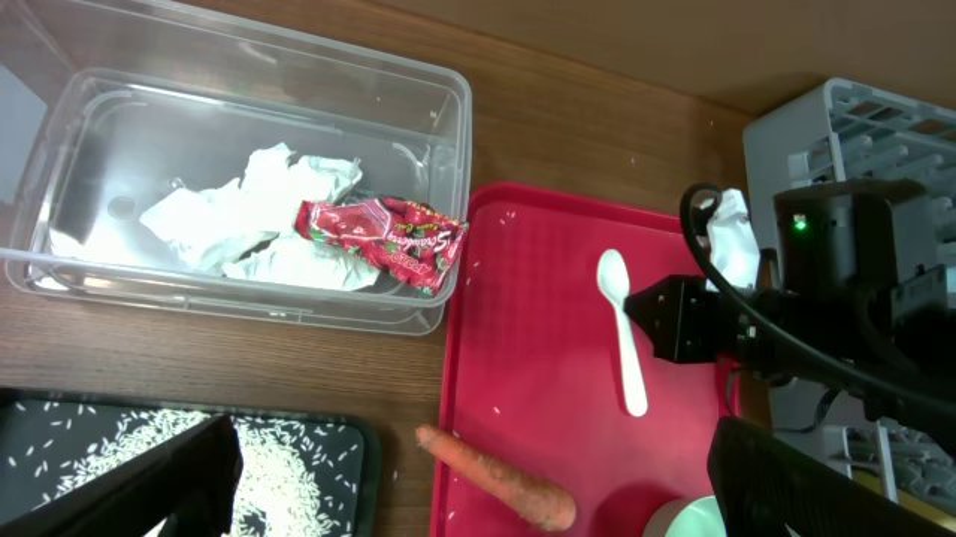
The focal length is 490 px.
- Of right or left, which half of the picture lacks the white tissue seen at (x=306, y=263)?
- Right
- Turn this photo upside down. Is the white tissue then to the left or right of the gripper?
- Right
